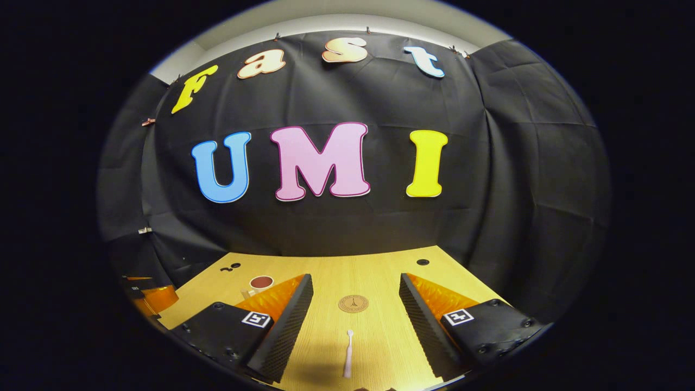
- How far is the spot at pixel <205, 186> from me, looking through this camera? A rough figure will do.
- Its depth is about 23 in.
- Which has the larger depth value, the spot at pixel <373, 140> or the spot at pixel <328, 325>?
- Looks like the spot at pixel <373, 140>.
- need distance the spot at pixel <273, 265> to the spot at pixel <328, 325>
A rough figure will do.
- Looks like 16 in.
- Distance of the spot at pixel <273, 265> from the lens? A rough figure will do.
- 25 in, roughly.
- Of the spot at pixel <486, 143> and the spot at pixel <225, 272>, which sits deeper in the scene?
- The spot at pixel <486, 143> is more distant.
